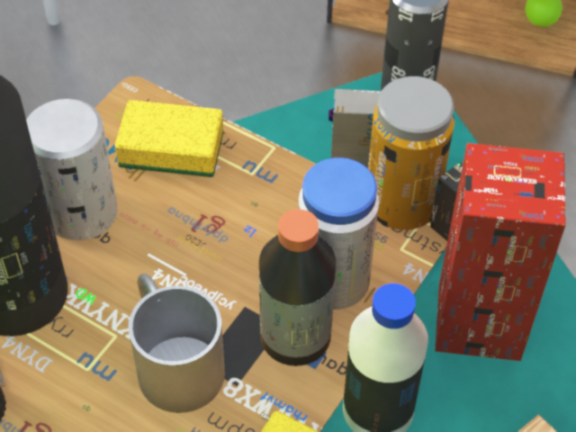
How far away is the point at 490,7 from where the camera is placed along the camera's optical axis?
251.8cm

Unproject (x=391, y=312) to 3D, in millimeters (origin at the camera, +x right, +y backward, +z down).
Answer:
(73, -830, 68)

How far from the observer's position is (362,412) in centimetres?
91.9

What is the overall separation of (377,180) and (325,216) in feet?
0.421

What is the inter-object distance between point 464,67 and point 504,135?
194mm

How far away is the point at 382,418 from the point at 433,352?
0.104 meters

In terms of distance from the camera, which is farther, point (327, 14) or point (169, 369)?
point (327, 14)

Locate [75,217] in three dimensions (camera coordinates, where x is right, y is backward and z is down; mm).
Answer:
(-185, -1029, 1)

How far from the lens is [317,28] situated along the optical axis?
2497mm

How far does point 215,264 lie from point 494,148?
28.9 cm

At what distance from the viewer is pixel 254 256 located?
3.454ft

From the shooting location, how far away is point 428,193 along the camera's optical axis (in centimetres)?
102.9

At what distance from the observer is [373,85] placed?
1.181 metres

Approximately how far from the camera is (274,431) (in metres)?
0.923

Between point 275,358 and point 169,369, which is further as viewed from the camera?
point 275,358

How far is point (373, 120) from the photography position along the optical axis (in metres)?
0.993

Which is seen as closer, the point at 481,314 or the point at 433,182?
the point at 481,314

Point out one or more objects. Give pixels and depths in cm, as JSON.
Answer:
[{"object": "can", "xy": [74, 167], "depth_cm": 97.7}, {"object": "sponge", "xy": [169, 139], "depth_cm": 109.2}]
